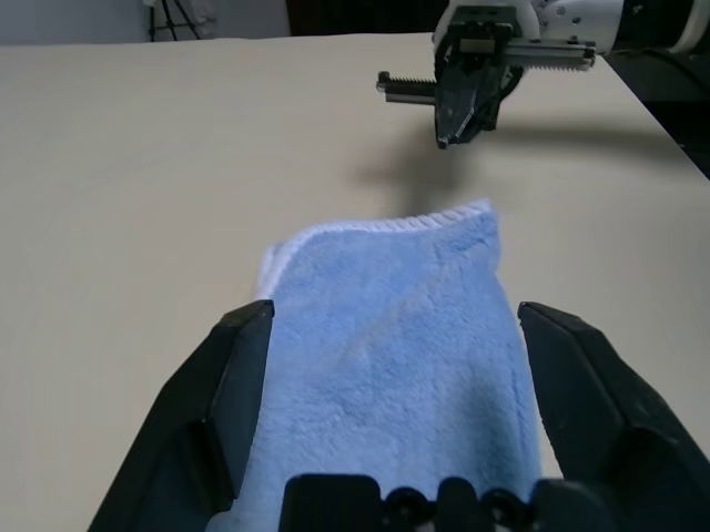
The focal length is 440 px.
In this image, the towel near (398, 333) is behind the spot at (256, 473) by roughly 0.04 m.
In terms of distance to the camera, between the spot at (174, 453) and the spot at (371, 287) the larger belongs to the spot at (371, 287).
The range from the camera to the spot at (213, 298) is 0.25 m.
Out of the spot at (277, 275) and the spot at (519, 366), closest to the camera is the spot at (519, 366).
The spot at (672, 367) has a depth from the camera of 0.19 m.
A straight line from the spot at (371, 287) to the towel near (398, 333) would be 0.04 m long.
